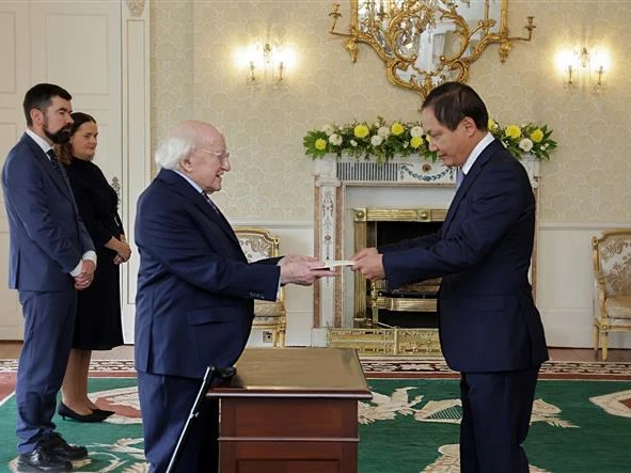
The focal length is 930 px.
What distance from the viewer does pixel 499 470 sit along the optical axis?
3157 mm

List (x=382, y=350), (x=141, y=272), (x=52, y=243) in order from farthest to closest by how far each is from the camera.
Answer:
(x=382, y=350) > (x=52, y=243) > (x=141, y=272)

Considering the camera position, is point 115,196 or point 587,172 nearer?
point 115,196

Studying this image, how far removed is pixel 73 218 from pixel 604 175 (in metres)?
5.22

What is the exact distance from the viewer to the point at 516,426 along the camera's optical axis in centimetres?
317

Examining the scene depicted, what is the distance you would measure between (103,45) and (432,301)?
3.69 meters

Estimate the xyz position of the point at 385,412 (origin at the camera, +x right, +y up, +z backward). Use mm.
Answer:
(429, -1072, -5666)

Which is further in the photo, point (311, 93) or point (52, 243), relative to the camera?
point (311, 93)

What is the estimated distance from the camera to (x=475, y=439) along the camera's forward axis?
10.5 ft

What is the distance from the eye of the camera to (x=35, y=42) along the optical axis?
27.2 ft

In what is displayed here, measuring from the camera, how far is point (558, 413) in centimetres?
571

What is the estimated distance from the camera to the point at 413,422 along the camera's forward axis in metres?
5.44

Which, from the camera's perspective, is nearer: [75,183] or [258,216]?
[75,183]

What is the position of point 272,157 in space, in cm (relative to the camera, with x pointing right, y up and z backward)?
(-38, 70, -821)

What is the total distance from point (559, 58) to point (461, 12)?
947mm

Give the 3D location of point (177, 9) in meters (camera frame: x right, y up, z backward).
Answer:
(-1.23, 2.03, -8.32)

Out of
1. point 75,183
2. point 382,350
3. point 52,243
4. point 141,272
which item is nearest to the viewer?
point 141,272

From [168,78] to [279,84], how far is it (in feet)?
3.33

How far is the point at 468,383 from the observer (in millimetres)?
3226

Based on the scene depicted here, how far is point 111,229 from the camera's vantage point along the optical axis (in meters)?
5.58

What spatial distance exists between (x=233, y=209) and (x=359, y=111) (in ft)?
4.62

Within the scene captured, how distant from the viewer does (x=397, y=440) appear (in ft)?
16.5

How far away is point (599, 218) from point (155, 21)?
14.1 feet
